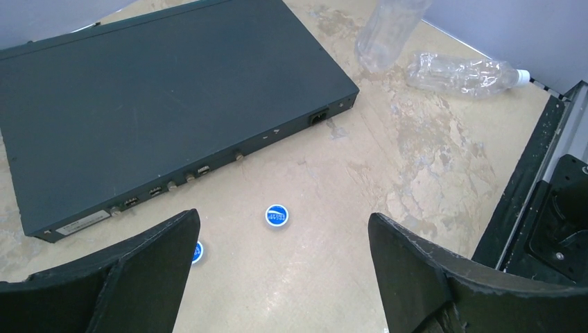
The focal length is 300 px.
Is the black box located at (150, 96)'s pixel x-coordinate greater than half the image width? No.
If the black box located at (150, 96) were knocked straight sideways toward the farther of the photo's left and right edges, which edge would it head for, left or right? Right.
